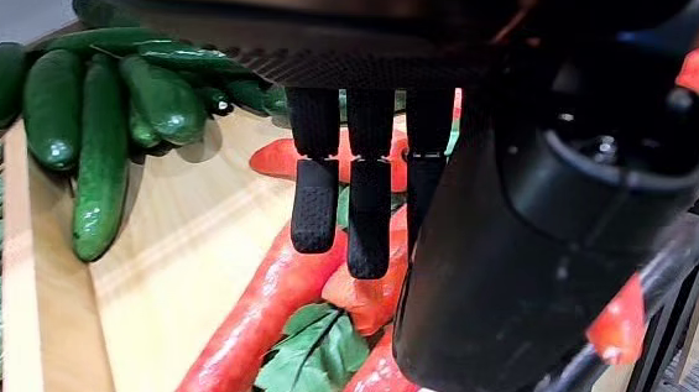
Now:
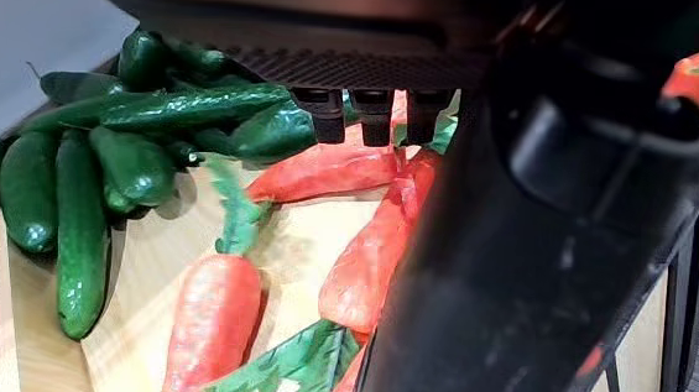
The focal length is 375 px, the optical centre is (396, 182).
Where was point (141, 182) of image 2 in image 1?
[174, 119]
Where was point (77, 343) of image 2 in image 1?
[85, 265]
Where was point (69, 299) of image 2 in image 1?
[85, 221]
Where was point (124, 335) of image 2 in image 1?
[135, 266]
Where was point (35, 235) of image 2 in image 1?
[56, 152]
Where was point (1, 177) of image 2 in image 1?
[27, 88]
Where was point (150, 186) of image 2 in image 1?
[182, 124]
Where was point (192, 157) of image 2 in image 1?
[222, 105]
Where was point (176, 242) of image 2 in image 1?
[196, 186]
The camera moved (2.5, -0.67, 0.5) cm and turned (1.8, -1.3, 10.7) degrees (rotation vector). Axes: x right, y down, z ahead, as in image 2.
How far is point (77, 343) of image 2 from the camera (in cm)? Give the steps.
In image 1: (85, 265)
Lens distortion: small
Corrected for the turn = (85, 265) rotated by (-1.8, 1.3, -10.7) degrees = (118, 331)
Disparity in x = 118 - 77 = 41 px
Pixels from centre = 118 - 396 = -278 px
Depth = (focal length * move right - pixels from centre * move ahead) / disparity = (375 * 2.5 - (-278) * 0.5) / 41 = (937.5 - (-139)) / 41 = 1076.5 / 41 = 26.3 cm
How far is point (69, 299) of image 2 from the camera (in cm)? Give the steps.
In image 1: (85, 221)
Lens distortion: small
Corrected for the turn = (85, 221) rotated by (-1.8, 1.3, -10.7) degrees = (111, 288)
Disparity in x = 111 - 69 = 42 px
Pixels from centre = 111 - 396 = -285 px
Depth = (focal length * move right - pixels from centre * move ahead) / disparity = (375 * 2.5 - (-285) * 0.5) / 42 = (937.5 - (-142.5)) / 42 = 1080 / 42 = 25.7 cm
